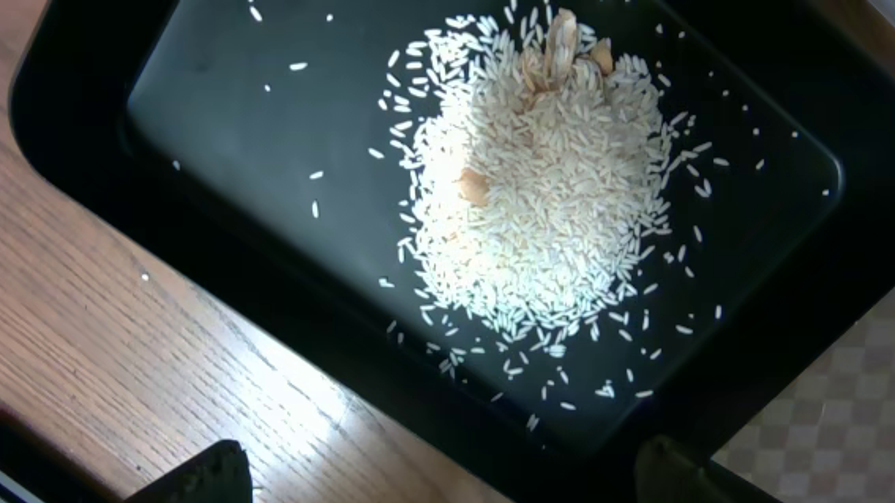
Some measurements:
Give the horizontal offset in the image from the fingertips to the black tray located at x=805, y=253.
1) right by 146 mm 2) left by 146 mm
1)
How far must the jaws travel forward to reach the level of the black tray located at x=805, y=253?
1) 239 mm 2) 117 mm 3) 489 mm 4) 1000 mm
2)
